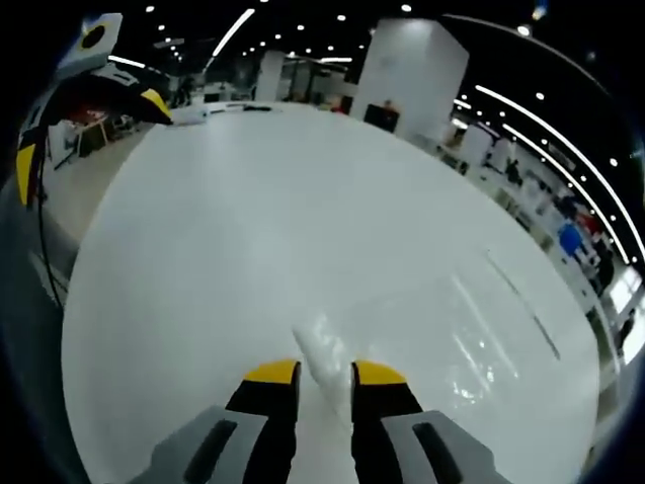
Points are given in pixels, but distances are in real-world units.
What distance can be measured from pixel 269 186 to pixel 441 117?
115.62 inches

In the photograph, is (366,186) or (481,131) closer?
(366,186)

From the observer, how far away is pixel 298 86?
424.2 cm

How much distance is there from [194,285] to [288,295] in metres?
0.08

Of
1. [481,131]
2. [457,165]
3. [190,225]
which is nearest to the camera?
[190,225]

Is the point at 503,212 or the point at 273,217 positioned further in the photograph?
the point at 503,212

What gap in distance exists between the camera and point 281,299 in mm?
166

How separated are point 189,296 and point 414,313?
200 millimetres

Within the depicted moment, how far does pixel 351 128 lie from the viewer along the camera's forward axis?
0.87 metres

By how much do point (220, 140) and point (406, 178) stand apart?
0.46 meters

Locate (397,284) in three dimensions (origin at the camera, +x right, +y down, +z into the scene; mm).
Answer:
(76, 42, 206)

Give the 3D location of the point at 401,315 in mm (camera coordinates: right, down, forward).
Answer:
(72, 66, 177)

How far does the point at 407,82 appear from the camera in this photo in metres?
1.97

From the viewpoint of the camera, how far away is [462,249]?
295 mm

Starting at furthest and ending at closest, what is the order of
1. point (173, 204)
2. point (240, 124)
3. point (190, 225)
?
point (240, 124)
point (173, 204)
point (190, 225)

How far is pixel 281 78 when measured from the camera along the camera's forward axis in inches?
163.33

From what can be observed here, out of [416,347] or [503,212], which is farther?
[503,212]

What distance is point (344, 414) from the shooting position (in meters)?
0.10

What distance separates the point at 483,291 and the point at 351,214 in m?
0.22

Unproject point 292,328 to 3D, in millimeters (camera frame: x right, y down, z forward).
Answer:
(-23, 64, 148)

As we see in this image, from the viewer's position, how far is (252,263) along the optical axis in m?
0.19

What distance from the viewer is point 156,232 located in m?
0.18

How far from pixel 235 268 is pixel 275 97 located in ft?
18.80
